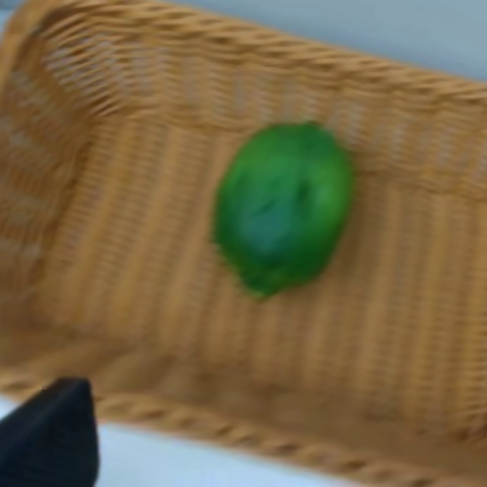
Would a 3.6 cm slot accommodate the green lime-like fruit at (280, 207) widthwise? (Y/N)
N.
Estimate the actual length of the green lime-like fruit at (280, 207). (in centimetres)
8.3 cm.
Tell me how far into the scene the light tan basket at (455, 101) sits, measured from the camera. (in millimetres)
298 mm.
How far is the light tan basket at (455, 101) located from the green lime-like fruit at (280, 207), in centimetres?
10.6 cm.
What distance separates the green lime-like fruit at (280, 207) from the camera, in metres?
0.261 m.
